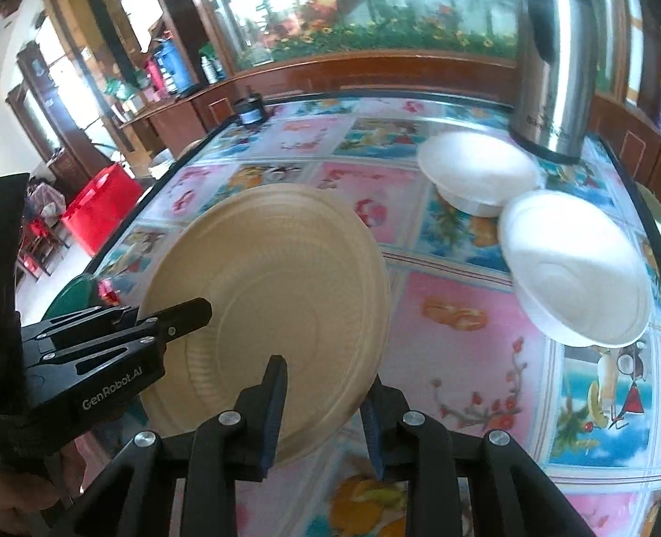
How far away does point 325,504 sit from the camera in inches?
5.43

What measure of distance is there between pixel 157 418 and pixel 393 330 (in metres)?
0.17

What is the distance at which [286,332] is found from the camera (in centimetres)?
15.7

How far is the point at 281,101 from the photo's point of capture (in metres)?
0.57

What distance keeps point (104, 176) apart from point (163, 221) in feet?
1.97

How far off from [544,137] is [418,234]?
258mm

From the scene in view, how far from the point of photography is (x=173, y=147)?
1.46 m

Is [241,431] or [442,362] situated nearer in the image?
[241,431]

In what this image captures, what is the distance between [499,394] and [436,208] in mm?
186

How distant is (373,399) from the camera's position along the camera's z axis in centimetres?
8.9

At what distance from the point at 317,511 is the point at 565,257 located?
0.30 meters

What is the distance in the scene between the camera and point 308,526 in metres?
0.13

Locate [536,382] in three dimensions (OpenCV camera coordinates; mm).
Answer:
(149, 78, 156)

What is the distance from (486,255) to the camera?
0.23 m

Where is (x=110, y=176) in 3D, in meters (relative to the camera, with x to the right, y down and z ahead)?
(-0.562, -0.252, 0.559)

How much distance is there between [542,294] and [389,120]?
0.35 meters

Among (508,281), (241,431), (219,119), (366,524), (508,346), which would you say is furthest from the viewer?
(219,119)

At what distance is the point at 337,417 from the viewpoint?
0.292ft

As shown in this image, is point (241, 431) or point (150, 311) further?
point (150, 311)

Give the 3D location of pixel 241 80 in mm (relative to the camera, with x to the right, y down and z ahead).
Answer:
(-425, -942, 1160)

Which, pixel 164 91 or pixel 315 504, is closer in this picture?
pixel 315 504

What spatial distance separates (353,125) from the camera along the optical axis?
0.42 meters

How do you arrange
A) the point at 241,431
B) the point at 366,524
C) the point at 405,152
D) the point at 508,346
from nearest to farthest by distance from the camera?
the point at 241,431 < the point at 366,524 < the point at 508,346 < the point at 405,152
